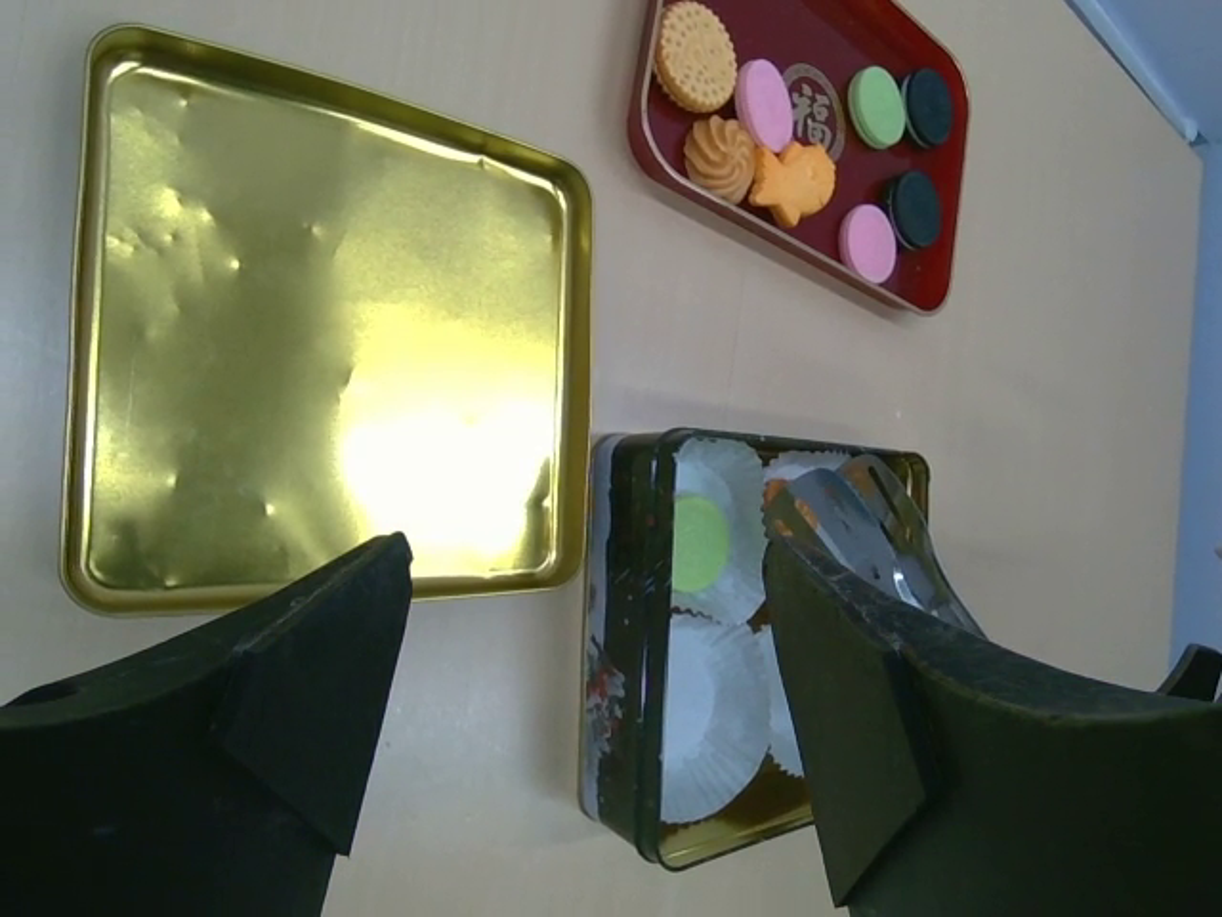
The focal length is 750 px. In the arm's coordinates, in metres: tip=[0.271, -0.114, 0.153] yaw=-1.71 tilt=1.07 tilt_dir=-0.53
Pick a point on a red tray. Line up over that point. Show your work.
Red tray: pixel (821, 39)
Where the gripper would land: (370, 535)
Gap right in the image ≈ 0.237 m
Gap up in the image ≈ 0.267 m
Image right, in the arm's axes = (cos(yaw), sin(yaw)) = (cos(-1.71), sin(-1.71)) = (-0.139, -0.990)
Image up, in the arm's axes = (-sin(yaw), cos(yaw)) = (0.990, -0.139)
Move = gap right × image right + gap up × image up = 0.237 × (-0.139, -0.990) + 0.267 × (0.990, -0.139) = (0.231, -0.272) m
Goal = tip + move = (0.271, -0.114) + (0.231, -0.272) = (0.502, -0.386) m
Length of the move = √(0.231² + (-0.272)²) = 0.357 m
Lined up before the move (within 0.02 m)? 0.357 ≥ 0.02, so no
